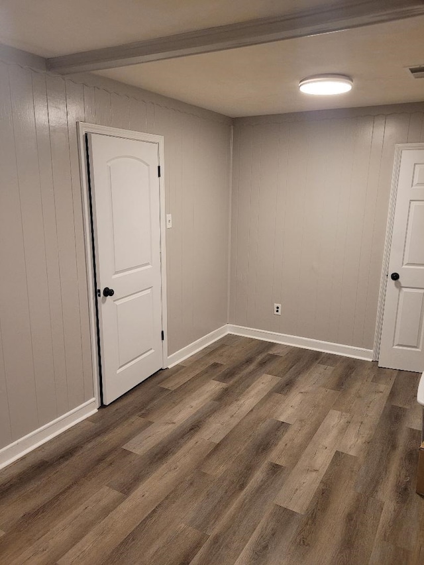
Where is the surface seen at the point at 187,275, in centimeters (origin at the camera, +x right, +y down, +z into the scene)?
(-24, -7, 411)

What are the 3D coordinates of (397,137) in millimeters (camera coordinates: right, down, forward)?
(1654, -1292, 3711)

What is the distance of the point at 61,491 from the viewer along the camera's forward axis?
2.34m

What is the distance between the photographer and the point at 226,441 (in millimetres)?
2834

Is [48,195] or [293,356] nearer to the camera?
[48,195]

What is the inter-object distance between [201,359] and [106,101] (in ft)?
8.16

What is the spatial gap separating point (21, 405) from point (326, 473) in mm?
1915

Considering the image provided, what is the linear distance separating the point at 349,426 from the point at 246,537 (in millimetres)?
1288

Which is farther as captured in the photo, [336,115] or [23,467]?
[336,115]

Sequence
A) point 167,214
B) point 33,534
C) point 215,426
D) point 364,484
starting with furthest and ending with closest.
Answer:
point 167,214
point 215,426
point 364,484
point 33,534

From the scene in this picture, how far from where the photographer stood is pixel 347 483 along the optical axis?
7.97 ft

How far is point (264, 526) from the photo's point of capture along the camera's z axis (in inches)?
83.0

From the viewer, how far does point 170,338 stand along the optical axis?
13.1ft

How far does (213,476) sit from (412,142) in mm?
3174

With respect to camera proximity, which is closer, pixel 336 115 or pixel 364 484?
pixel 364 484

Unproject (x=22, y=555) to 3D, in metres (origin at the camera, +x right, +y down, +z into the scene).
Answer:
(-0.88, 1.26, 1.93)

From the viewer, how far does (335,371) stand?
12.9 ft

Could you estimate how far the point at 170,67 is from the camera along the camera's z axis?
8.32 ft

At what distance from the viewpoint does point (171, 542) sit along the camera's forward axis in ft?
6.59

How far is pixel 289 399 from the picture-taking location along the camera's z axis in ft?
11.1

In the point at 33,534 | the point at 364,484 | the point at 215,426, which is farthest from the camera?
the point at 215,426

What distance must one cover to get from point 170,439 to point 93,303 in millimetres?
1106

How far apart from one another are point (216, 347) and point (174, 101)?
2482 millimetres
